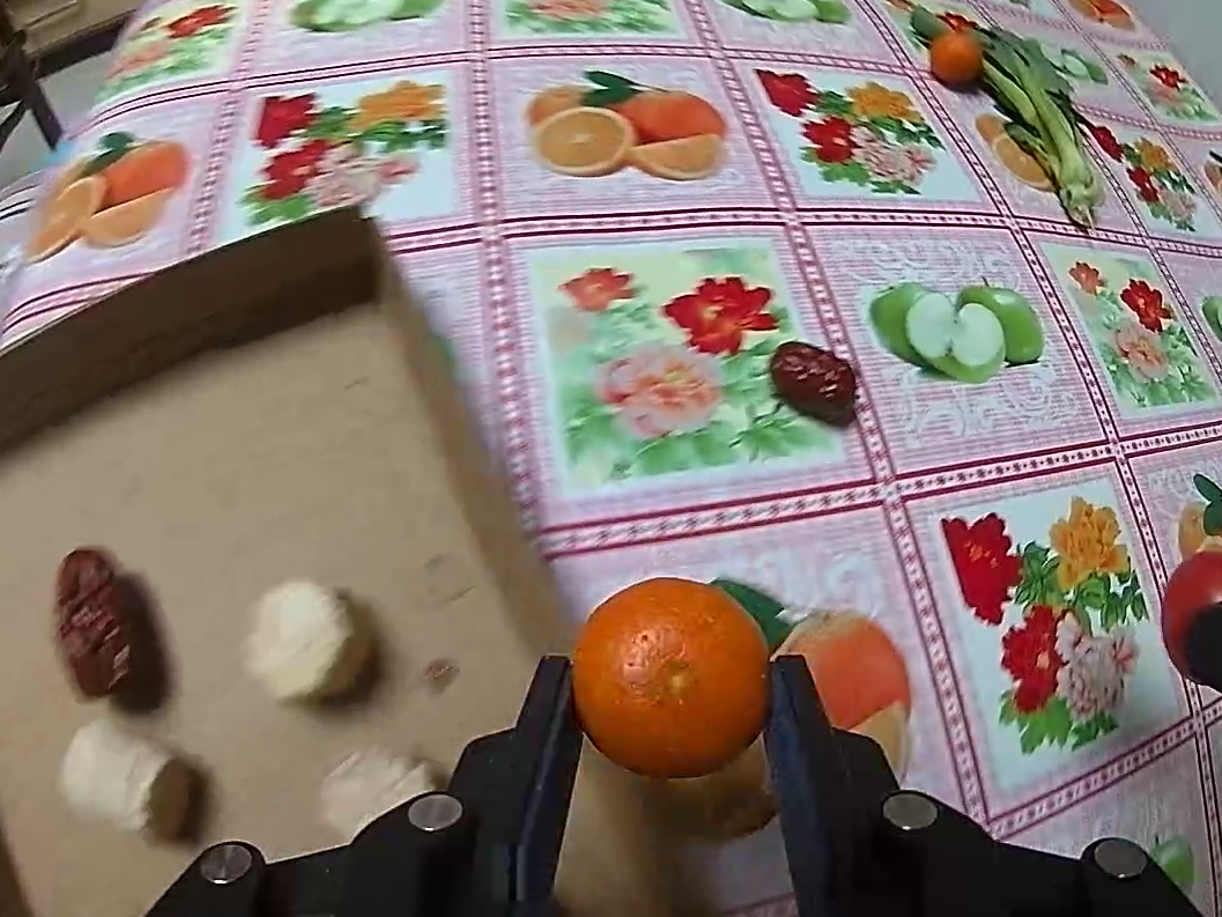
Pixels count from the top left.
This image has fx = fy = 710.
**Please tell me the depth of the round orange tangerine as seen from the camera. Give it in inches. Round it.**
4 inches.

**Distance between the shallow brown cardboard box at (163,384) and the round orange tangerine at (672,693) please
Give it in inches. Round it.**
8 inches.

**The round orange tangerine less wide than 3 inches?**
Yep.

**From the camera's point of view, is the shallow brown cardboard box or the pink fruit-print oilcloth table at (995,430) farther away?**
The pink fruit-print oilcloth table.

